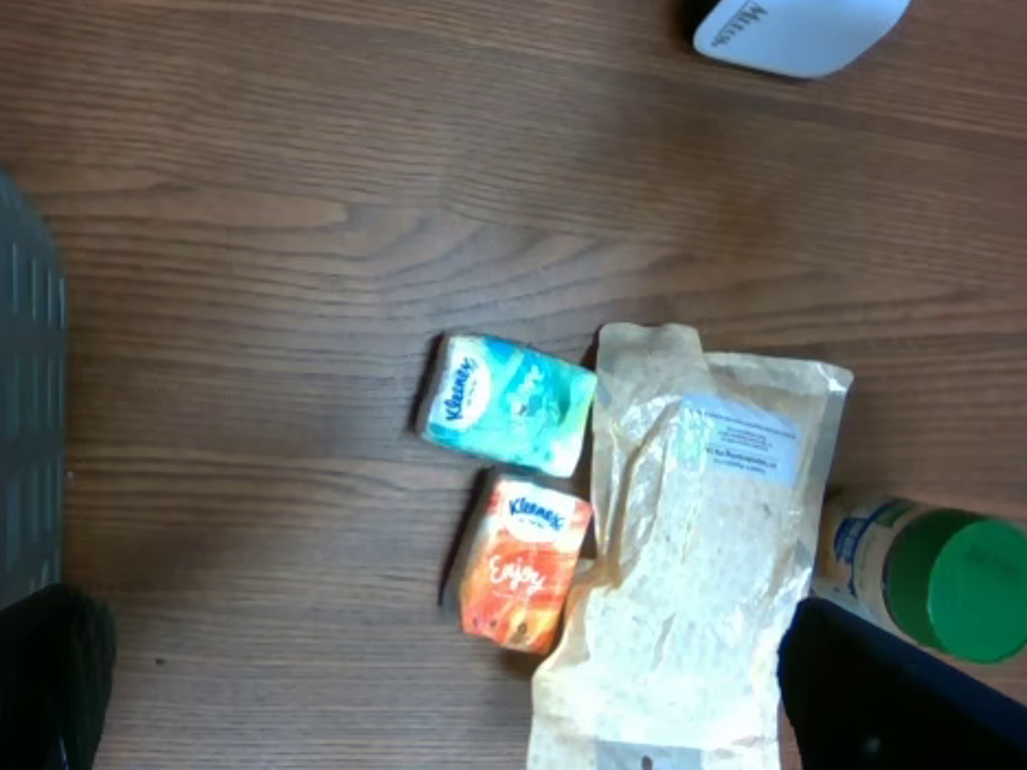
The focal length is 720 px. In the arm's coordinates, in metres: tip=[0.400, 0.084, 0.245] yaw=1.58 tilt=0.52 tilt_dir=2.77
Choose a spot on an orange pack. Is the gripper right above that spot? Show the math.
Orange pack: at (516, 558)
Where the gripper would land: (329, 457)
Offset right in the image ≈ 0.086 m
Offset up in the image ≈ -0.046 m
Image right, in the arm's axes = (cos(yaw), sin(yaw)) = (cos(1.58), sin(1.58)) = (-0.009, 1.000)
Image up, in the arm's axes = (-sin(yaw), cos(yaw)) = (-1.000, -0.009)
Move = offset right * image right + offset up * image up = 0.086 * (-0.009, 1.000) + (-0.046) * (-1.000, -0.009) = (0.045, 0.086) m
Target = tip + move = (0.400, 0.084) + (0.045, 0.086) = (0.445, 0.170) m
Distance to move = sqrt(0.045^2 + 0.086^2) = 0.097 m
Lined up (within 0.02 m)? 0.097 >= 0.02, so no
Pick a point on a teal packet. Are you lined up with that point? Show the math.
Teal packet: at (503, 411)
Where the gripper would land: (329, 457)
Offset right in the image ≈ 0.077 m
Offset up in the image ≈ 0.023 m
Image right, in the arm's axes = (cos(yaw), sin(yaw)) = (cos(1.58), sin(1.58)) = (-0.009, 1.000)
Image up, in the arm's axes = (-sin(yaw), cos(yaw)) = (-1.000, -0.009)
Move = offset right * image right + offset up * image up = 0.077 * (-0.009, 1.000) + 0.023 * (-1.000, -0.009) = (-0.024, 0.077) m
Target = tip + move = (0.400, 0.084) + (-0.024, 0.077) = (0.376, 0.161) m
Distance to move = sqrt((-0.024)^2 + 0.077^2) = 0.081 m
Lined up (within 0.02 m)? 0.081 >= 0.02, so no
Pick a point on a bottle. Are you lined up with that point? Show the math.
Bottle: at (935, 571)
Where the gripper would land: (329, 457)
Offset right in the image ≈ 0.261 m
Offset up in the image ≈ -0.045 m
Image right, in the arm's axes = (cos(yaw), sin(yaw)) = (cos(1.58), sin(1.58)) = (-0.009, 1.000)
Image up, in the arm's axes = (-sin(yaw), cos(yaw)) = (-1.000, -0.009)
Move = offset right * image right + offset up * image up = 0.261 * (-0.009, 1.000) + (-0.045) * (-1.000, -0.009) = (0.043, 0.261) m
Target = tip + move = (0.400, 0.084) + (0.043, 0.261) = (0.443, 0.345) m
Distance to move = sqrt(0.043^2 + 0.261^2) = 0.265 m
Lined up (within 0.02 m)? 0.265 >= 0.02, so no
